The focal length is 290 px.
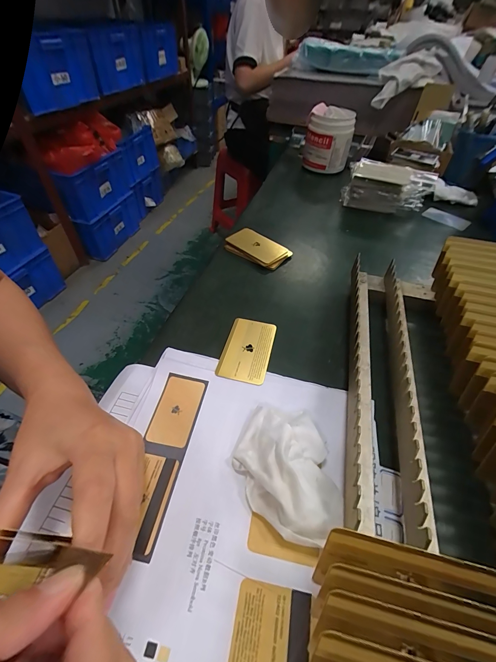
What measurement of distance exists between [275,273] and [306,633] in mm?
354

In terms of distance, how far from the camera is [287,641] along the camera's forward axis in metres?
0.17

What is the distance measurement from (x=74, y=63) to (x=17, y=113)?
0.38m

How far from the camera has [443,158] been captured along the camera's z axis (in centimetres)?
60.0

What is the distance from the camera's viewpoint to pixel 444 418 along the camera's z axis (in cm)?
27.5

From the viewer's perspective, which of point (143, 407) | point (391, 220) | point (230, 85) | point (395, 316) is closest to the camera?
point (143, 407)

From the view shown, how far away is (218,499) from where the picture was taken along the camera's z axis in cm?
22.1

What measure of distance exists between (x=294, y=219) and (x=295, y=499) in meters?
0.44

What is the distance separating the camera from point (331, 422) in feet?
0.85

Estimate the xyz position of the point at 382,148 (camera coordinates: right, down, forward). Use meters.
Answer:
(0.296, -0.402, 0.644)

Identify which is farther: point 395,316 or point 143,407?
point 395,316

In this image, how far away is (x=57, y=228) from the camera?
1435mm

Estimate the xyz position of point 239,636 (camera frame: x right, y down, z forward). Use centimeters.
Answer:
(-0.5, 18.1, 17.4)

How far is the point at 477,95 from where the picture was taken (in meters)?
1.05

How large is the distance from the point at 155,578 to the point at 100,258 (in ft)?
5.42

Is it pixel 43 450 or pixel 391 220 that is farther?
pixel 391 220

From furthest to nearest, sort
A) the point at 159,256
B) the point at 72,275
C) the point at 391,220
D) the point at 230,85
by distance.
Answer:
1. the point at 159,256
2. the point at 72,275
3. the point at 230,85
4. the point at 391,220

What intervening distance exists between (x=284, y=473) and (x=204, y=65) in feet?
9.17

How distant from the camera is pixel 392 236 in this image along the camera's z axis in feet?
1.59

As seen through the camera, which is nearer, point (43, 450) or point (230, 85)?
point (43, 450)

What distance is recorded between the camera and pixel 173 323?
0.34 metres

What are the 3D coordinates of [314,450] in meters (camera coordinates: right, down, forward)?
(0.054, 0.096, 0.235)

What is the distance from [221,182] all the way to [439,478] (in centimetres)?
175.2
